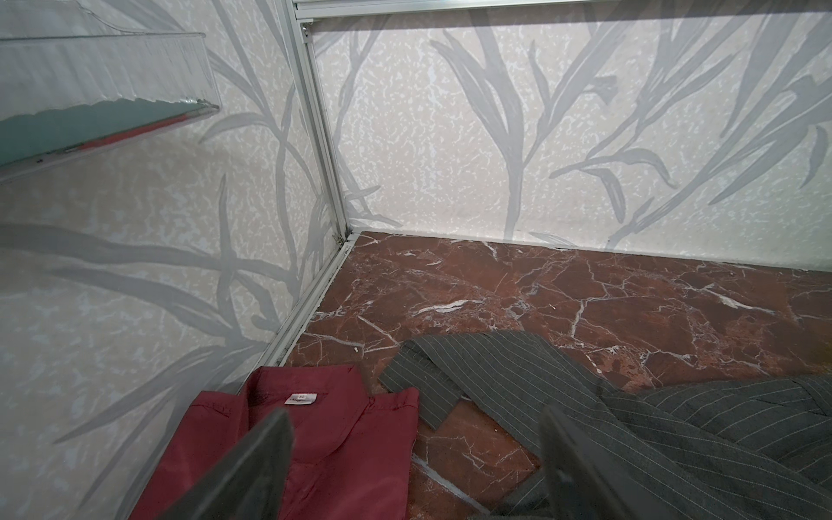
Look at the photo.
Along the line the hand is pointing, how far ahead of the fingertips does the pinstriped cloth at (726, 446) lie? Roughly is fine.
0.13 meters along the approach axis.
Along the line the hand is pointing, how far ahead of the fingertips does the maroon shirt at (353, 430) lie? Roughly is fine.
0.15 meters along the approach axis.
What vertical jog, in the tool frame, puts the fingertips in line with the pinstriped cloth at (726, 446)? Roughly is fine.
Move the gripper 0.22 meters down.
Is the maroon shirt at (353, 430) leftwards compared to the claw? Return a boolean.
true
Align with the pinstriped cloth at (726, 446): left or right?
The pinstriped cloth at (726, 446)? right.
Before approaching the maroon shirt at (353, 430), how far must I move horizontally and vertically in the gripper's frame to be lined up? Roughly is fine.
It's 0.07 meters left and 0.22 meters down.
